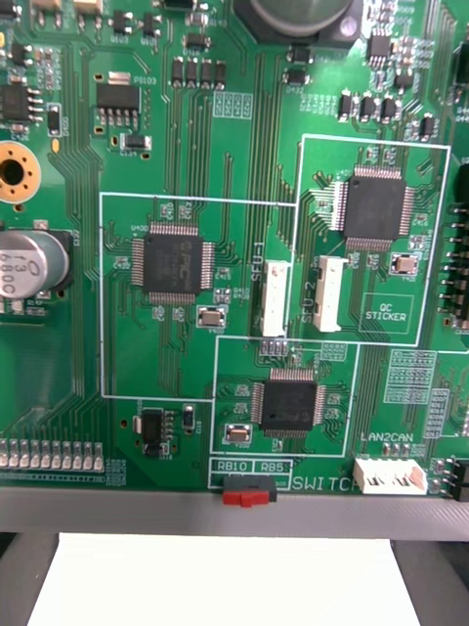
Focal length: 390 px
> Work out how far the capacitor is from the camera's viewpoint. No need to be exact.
Approximately 0.06 m.
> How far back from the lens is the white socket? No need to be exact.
Approximately 0.07 m.
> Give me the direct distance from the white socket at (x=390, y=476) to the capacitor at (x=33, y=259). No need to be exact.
Approximately 0.07 m.
